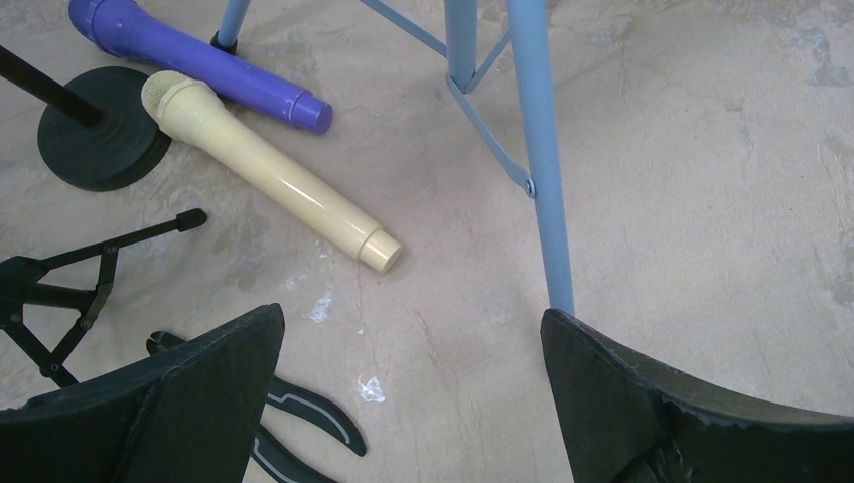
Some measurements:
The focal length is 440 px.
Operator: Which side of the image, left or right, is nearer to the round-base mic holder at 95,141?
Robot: Left.
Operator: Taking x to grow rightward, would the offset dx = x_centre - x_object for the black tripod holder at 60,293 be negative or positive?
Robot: Positive.
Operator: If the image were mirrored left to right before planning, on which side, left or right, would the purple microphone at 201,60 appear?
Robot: Right.
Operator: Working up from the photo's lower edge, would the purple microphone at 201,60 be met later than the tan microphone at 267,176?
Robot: Yes.
